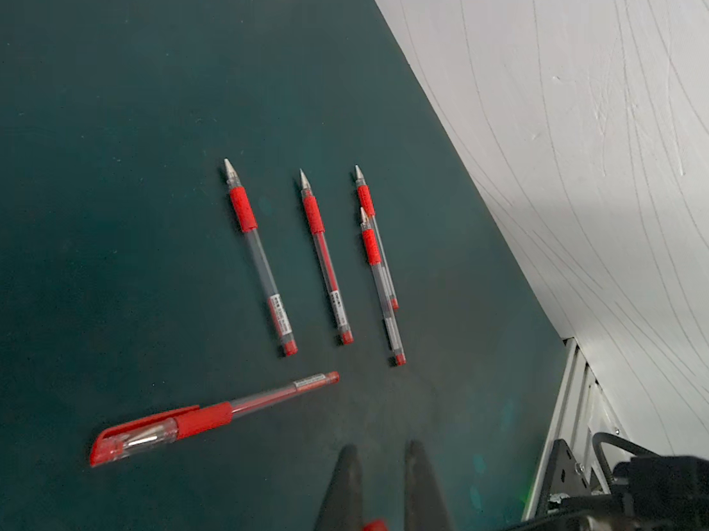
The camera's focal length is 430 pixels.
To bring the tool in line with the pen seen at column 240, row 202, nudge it left.
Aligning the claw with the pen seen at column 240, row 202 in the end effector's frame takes 3.7 inches to the left and 1.1 inches down.
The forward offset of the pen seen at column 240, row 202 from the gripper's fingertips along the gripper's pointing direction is 8.2 inches.
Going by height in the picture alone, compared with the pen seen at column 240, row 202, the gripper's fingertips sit lower.
